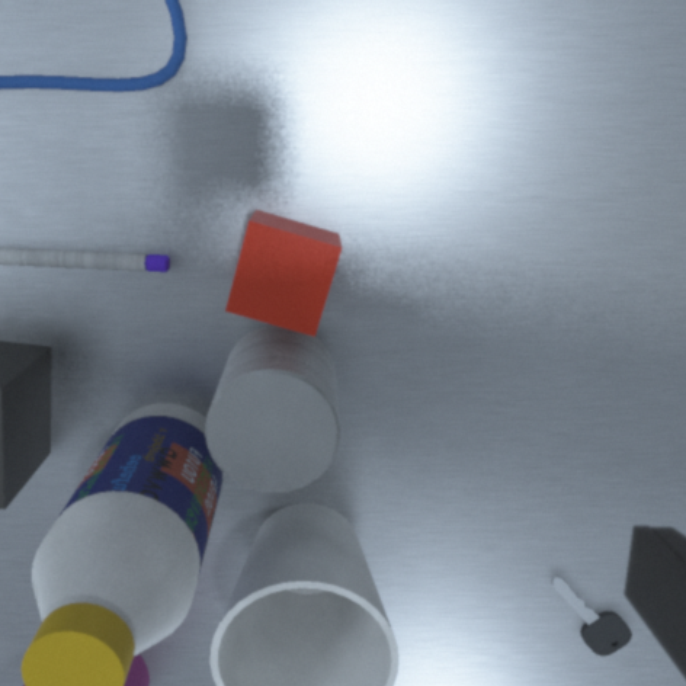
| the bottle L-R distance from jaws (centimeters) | left: 4.9 |
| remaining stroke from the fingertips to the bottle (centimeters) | 12.1 |
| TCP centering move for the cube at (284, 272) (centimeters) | right: 0.2, up: 1.0 |
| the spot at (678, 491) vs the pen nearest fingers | pen |
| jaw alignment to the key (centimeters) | right: 15.8, down: 17.7 |
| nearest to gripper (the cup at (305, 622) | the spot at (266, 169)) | spot at (266, 169) |
